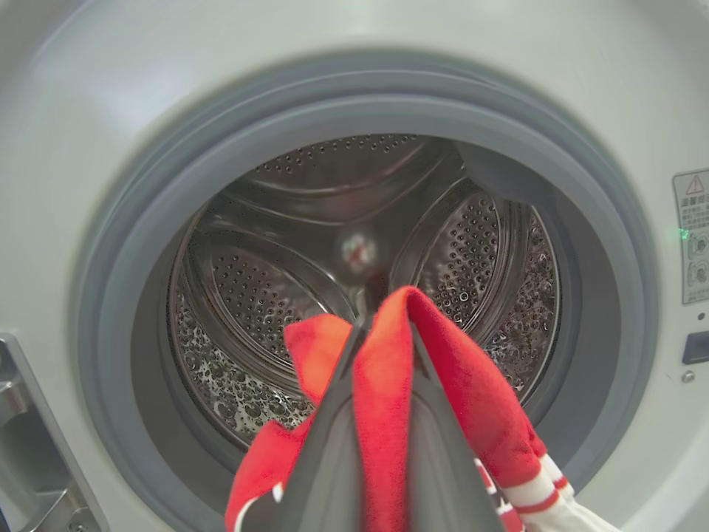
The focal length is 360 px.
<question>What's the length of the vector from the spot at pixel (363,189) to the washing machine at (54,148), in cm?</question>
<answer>approximately 32.7 centimetres</answer>
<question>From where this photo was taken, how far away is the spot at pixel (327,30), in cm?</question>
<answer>approximately 13.9 centimetres</answer>
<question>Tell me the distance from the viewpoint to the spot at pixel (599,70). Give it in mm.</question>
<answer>approximately 147 millimetres</answer>
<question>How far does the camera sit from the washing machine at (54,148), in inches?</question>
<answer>approximately 5.9 inches</answer>
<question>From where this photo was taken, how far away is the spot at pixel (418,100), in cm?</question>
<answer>approximately 14.7 centimetres</answer>
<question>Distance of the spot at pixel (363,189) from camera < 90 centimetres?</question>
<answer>yes</answer>
